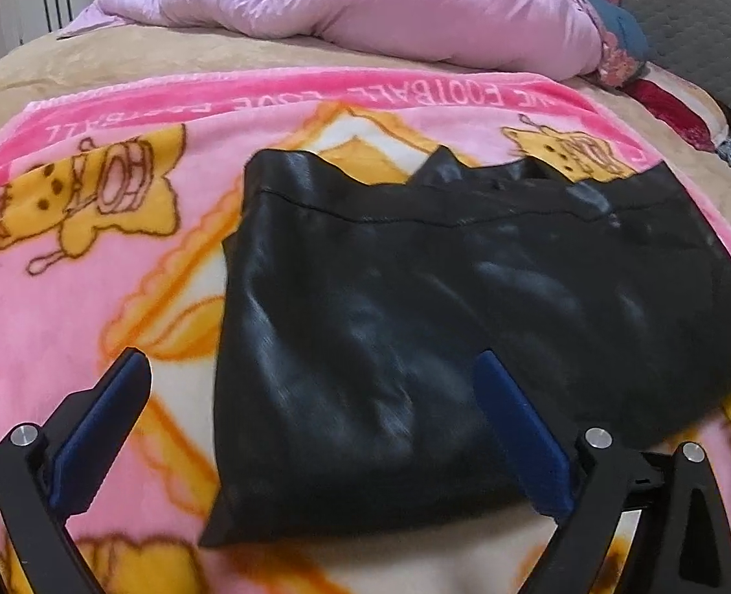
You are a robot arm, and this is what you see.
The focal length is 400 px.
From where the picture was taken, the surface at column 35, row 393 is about 17.9 cm away.
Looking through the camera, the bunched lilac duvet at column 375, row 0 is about 61.7 cm away.
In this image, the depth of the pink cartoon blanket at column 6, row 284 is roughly 22.1 cm.
